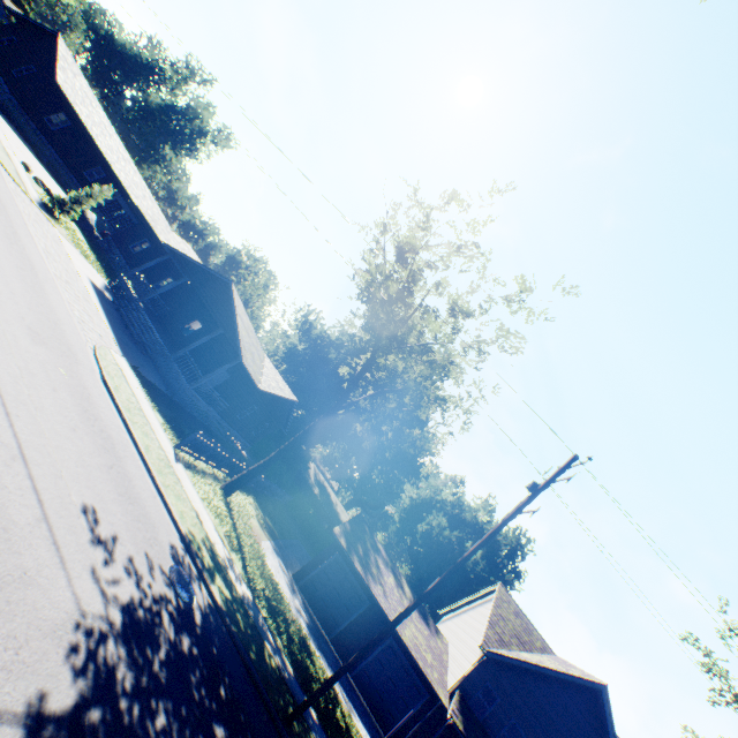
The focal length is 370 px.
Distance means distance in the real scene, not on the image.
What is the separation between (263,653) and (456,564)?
6452 millimetres

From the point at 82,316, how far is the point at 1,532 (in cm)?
1237

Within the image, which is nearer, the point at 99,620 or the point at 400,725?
the point at 99,620

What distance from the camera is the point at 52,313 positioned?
40.4 ft

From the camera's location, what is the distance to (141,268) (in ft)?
83.0

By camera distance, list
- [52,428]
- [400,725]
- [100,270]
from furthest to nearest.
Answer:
1. [100,270]
2. [400,725]
3. [52,428]

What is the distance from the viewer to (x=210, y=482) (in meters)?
18.1

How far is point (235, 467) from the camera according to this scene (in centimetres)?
2259

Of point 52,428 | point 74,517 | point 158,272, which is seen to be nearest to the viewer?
point 74,517

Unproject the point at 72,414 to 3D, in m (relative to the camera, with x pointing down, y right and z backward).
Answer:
(1.16, -7.58, -9.42)

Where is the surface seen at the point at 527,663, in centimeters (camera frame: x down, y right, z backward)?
(1672, 900, -2094)

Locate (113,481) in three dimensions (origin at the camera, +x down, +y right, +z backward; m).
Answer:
(2.84, -6.45, -9.32)

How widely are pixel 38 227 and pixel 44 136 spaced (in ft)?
76.7

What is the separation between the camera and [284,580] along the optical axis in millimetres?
19938

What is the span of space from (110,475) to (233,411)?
18.7 metres

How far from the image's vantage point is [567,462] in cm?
1311

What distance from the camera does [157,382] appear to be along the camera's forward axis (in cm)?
2061

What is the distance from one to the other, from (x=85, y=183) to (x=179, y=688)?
4482cm

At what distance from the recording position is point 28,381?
27.8 feet

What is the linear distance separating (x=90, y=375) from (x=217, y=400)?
13180 mm

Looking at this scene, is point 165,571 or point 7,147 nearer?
point 165,571

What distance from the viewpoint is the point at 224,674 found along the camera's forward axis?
8672 mm
